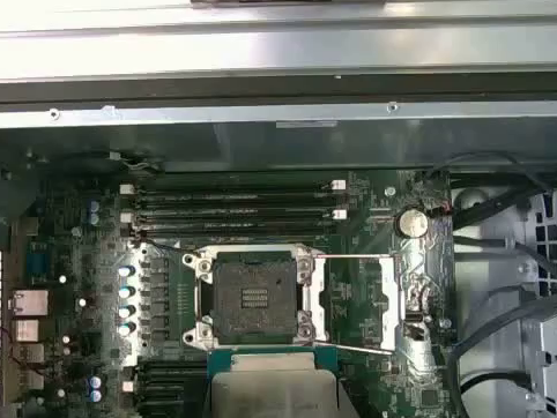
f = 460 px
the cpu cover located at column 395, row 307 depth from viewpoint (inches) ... 12.9
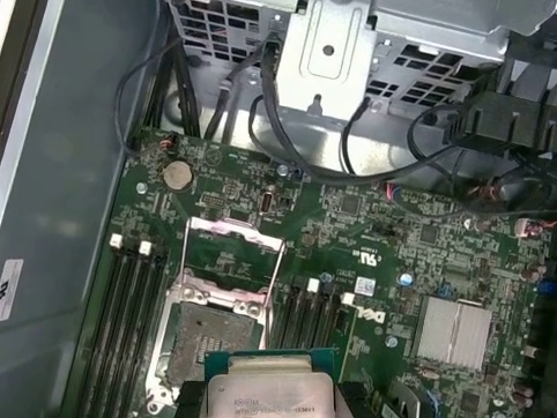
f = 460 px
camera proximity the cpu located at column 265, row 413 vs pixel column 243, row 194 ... cpu located at column 265, row 413
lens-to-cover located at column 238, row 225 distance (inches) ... 12.7
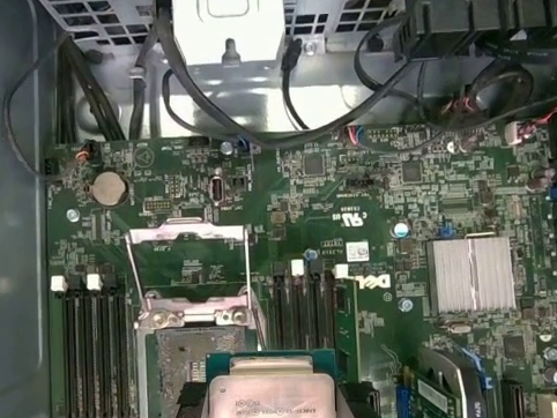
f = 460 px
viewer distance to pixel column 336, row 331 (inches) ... 10.3
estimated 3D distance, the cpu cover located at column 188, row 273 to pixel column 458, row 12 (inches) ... 7.5
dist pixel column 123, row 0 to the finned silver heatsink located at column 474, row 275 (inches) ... 9.6
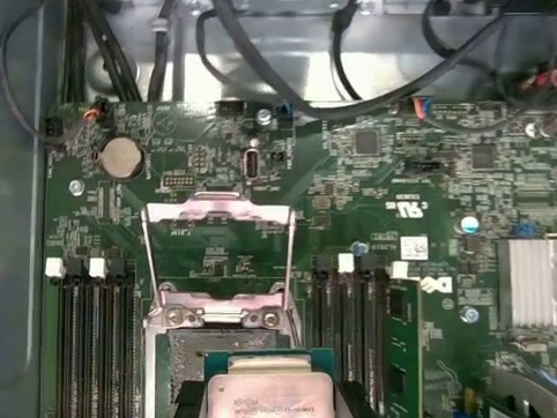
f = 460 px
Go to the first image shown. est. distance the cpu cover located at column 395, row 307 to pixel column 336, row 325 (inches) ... 1.7
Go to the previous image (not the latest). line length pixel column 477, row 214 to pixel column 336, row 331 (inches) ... 4.3
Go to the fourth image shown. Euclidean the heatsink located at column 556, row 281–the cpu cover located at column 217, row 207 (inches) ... 6.4
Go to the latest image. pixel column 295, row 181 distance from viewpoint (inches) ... 9.1
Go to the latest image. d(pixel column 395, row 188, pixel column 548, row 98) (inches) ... 3.4
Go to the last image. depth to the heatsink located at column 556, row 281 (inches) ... 8.7
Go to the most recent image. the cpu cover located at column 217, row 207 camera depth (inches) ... 8.7
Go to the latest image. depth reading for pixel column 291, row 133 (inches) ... 9.2
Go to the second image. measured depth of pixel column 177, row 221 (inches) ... 12.6
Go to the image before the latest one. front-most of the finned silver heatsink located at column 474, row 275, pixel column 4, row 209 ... pixel column 4, row 209
